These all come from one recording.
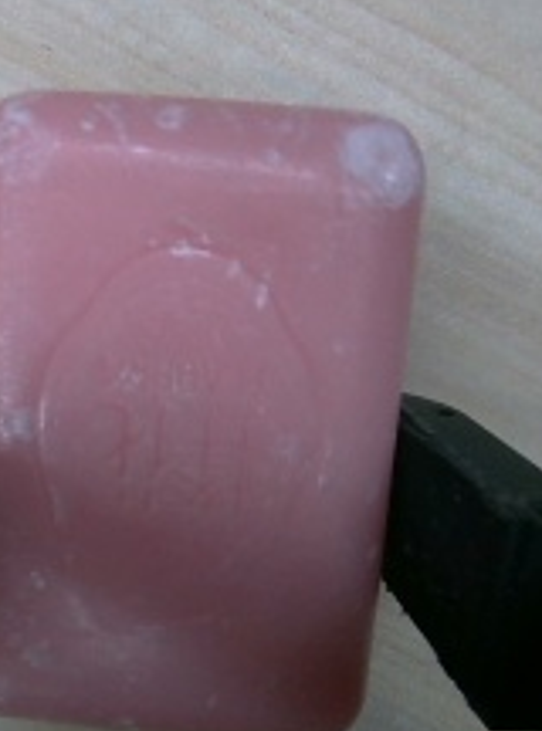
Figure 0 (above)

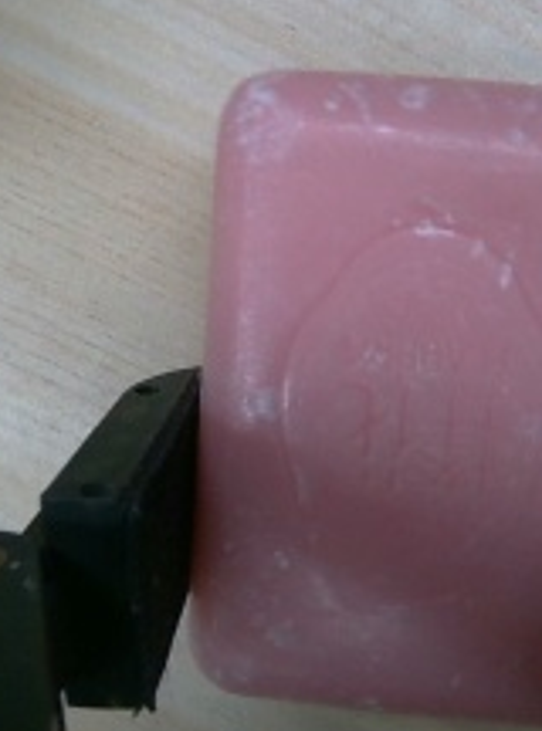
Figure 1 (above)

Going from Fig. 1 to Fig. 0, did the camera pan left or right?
right
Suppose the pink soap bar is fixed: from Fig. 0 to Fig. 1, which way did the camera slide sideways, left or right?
left
